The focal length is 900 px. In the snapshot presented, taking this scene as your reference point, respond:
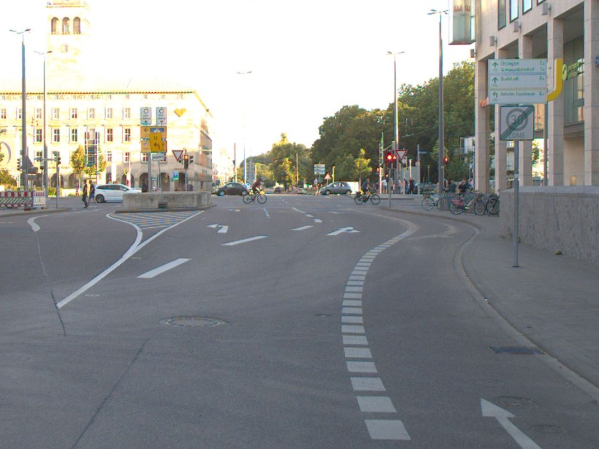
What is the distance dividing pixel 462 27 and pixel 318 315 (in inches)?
1999

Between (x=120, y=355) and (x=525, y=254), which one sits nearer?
(x=120, y=355)

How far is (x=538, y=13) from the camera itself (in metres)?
47.1

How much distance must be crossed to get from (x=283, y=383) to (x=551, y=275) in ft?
28.2

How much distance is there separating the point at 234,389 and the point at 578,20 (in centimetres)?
4236

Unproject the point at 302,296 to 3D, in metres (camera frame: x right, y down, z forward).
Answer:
(0.03, 0.96, 12.71)

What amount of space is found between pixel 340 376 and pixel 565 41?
4019 centimetres

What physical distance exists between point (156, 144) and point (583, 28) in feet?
76.1

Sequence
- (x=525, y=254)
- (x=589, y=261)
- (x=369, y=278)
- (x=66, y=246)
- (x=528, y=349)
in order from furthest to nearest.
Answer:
(x=66, y=246)
(x=525, y=254)
(x=589, y=261)
(x=369, y=278)
(x=528, y=349)

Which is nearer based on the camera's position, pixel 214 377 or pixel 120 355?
pixel 214 377

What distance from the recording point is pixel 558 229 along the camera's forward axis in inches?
725

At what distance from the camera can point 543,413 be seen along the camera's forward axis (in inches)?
256

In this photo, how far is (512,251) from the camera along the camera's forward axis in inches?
748

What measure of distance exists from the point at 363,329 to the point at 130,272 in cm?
618

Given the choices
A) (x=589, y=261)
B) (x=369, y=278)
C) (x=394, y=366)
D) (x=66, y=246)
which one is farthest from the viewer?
(x=66, y=246)

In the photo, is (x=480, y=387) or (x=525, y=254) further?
(x=525, y=254)

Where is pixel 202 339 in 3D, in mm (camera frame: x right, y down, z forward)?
(-999, 1128, 9277)

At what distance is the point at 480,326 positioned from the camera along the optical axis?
10.6 metres

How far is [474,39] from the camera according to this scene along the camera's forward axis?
60.4m

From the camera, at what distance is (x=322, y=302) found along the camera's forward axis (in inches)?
480

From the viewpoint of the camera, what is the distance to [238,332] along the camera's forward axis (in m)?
9.75

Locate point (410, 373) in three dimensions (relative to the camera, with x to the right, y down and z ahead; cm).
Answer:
(94, 121, 780)

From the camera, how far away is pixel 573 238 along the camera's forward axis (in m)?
17.6
